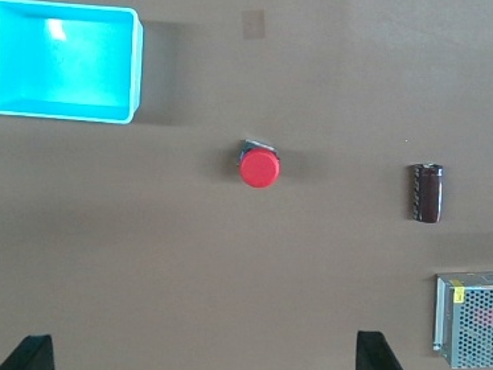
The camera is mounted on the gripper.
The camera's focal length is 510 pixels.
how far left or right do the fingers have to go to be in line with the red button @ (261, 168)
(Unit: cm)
2.9 cm to the right

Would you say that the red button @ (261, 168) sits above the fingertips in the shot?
yes

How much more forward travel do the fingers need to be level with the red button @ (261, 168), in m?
around 0.337 m

